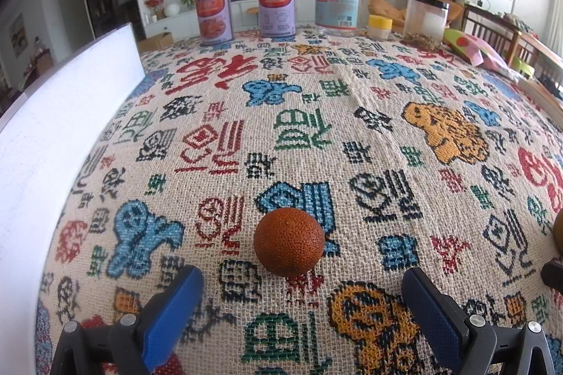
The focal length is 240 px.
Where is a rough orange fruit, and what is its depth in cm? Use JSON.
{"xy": [289, 241], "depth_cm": 9.5}
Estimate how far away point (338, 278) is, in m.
0.111
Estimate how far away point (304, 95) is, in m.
0.213
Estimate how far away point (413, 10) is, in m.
0.309
